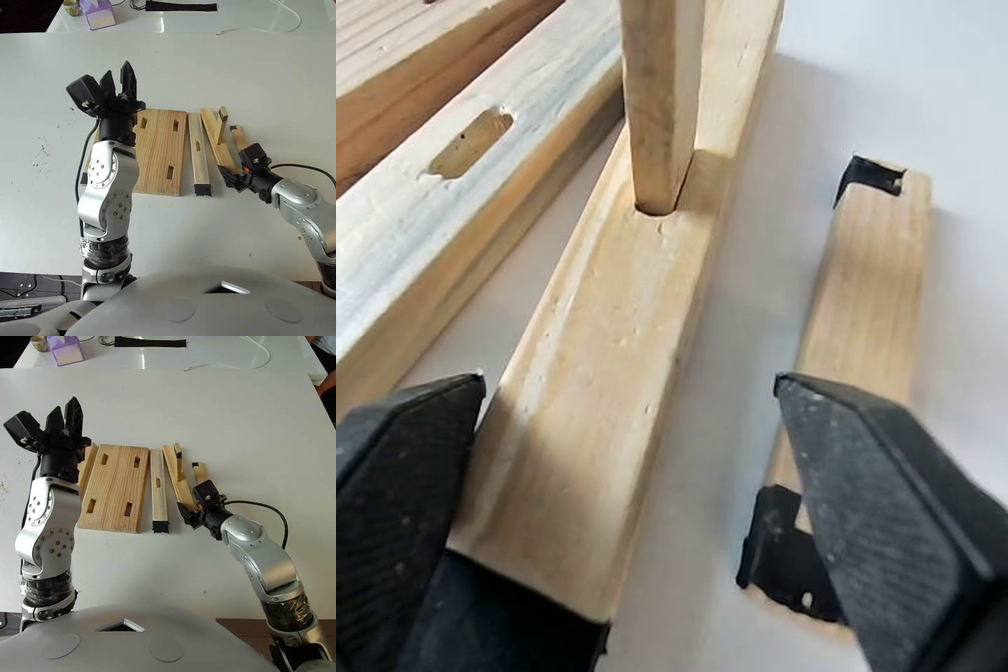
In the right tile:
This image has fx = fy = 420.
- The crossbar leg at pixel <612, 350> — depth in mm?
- 95 mm
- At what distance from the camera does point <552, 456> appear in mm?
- 82 mm
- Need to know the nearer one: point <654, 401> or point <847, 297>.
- point <654, 401>
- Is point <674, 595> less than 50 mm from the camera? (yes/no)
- no
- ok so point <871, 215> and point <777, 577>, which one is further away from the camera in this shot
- point <871, 215>
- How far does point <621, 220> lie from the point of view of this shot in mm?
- 111 mm
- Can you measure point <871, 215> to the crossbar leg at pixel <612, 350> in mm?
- 100 mm
